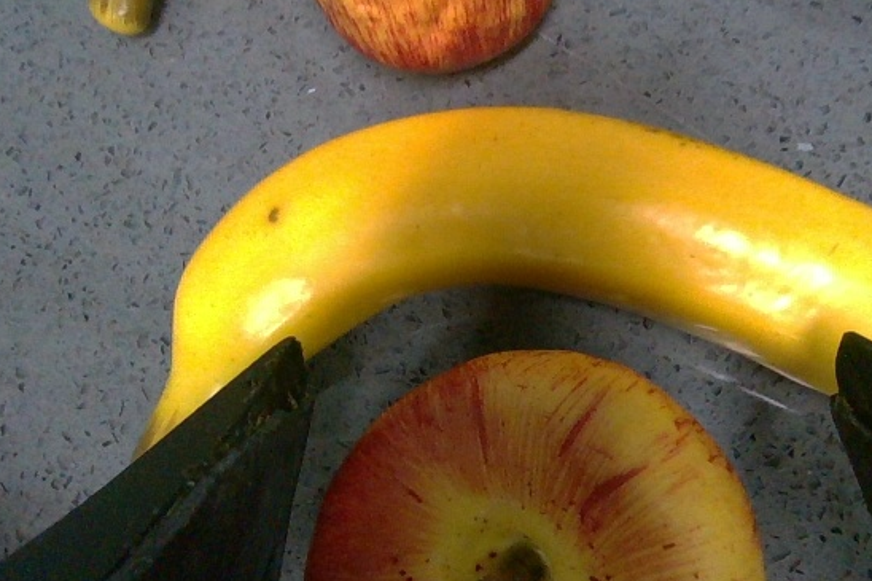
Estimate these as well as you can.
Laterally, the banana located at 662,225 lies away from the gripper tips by two centimetres right.
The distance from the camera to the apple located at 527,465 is nine centimetres.
